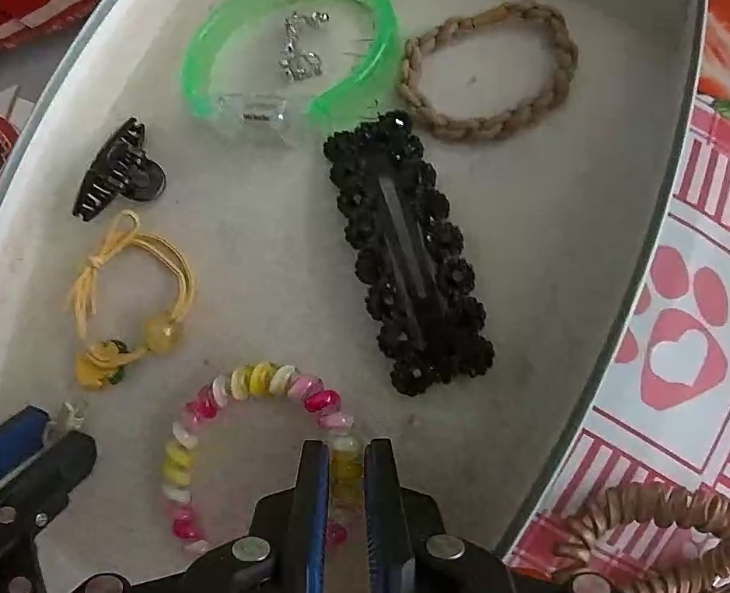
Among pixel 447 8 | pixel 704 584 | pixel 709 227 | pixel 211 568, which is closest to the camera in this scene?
pixel 211 568

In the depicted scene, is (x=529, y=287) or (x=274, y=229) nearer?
(x=529, y=287)

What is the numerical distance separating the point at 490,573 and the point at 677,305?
0.093 metres

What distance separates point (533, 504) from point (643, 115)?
0.377 feet

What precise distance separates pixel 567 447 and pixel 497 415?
0.110ft

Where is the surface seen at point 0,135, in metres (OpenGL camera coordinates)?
(-0.519, 0.248, -0.515)

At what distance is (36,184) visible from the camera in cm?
16.2

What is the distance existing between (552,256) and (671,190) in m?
0.041

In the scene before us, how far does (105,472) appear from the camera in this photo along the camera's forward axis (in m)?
0.147

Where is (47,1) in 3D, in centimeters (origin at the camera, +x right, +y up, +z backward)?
(-78.3, 77.6, -84.4)

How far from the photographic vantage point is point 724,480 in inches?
4.04

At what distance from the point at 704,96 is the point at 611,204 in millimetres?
61

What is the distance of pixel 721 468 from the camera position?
10.4 cm

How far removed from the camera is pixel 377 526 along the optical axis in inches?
3.27

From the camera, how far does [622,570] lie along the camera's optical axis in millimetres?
106

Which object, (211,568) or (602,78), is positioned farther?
(602,78)

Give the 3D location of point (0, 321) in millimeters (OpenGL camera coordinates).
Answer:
(-161, -7, -167)

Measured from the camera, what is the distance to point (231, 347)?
0.462 feet

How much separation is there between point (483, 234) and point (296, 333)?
6.0cm

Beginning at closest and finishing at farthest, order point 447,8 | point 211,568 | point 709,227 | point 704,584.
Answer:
point 211,568, point 704,584, point 709,227, point 447,8

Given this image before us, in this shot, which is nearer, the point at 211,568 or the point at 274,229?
the point at 211,568

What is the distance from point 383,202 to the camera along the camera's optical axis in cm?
12.9

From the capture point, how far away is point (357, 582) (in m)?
0.121
